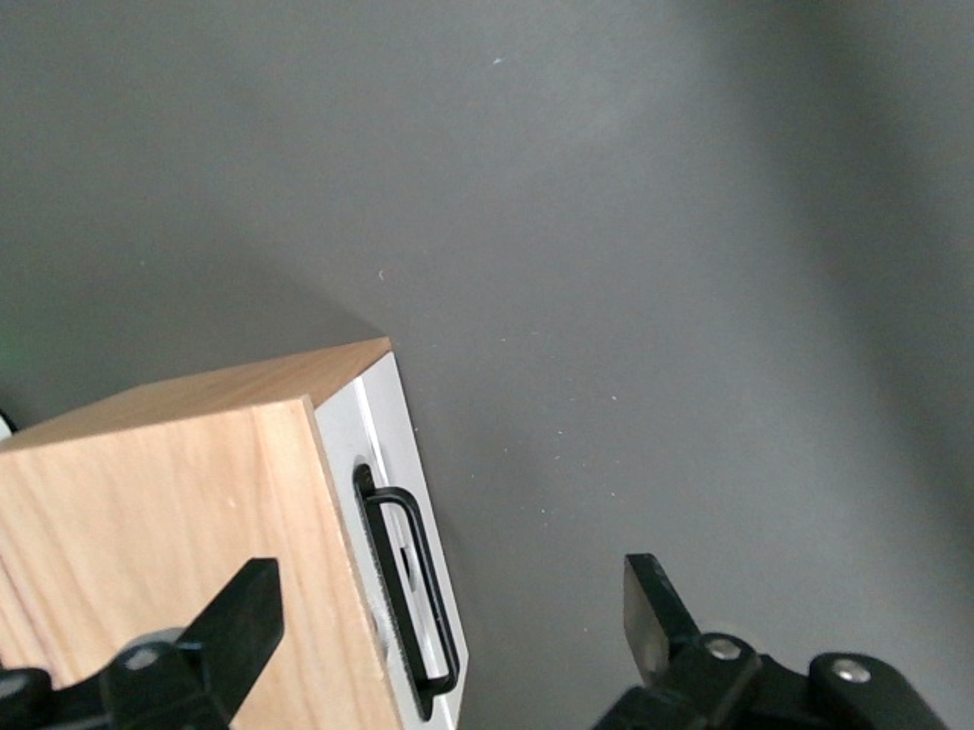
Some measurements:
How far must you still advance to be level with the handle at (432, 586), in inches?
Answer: 10.4
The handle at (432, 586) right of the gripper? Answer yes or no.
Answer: no
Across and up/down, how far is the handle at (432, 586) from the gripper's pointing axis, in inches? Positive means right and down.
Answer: (-1.3, 4.8)
